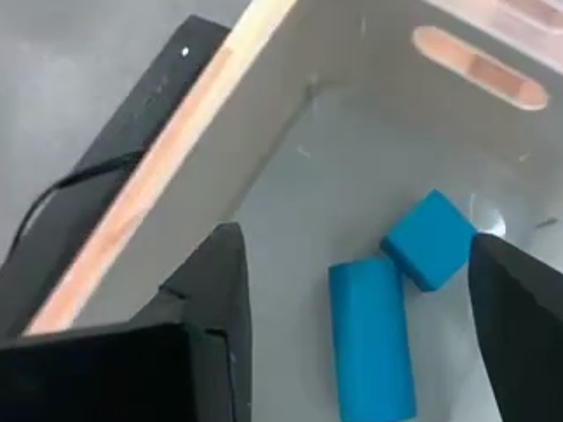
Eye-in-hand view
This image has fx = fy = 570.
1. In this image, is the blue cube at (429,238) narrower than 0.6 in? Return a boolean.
false
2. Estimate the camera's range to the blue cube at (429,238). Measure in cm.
around 22.6 cm
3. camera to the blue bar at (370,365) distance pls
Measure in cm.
around 21.3 cm
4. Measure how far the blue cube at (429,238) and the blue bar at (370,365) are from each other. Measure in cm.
around 5.4 cm
